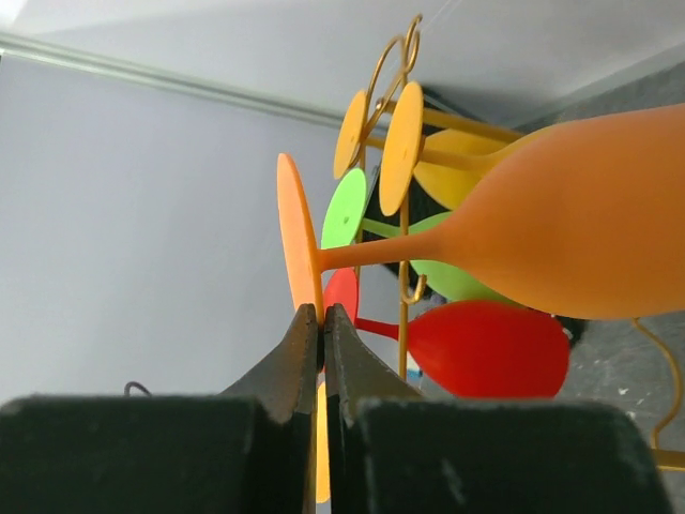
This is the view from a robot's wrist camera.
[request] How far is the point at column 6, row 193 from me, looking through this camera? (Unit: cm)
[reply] Roughly 87.2 cm
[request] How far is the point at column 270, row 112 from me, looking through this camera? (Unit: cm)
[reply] Roughly 96.3 cm
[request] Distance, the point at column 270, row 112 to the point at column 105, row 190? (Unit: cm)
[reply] Roughly 36.8 cm
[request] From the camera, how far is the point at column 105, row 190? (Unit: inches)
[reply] Roughly 35.8 in
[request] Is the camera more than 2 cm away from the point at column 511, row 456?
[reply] Yes
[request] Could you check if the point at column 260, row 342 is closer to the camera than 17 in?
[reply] No
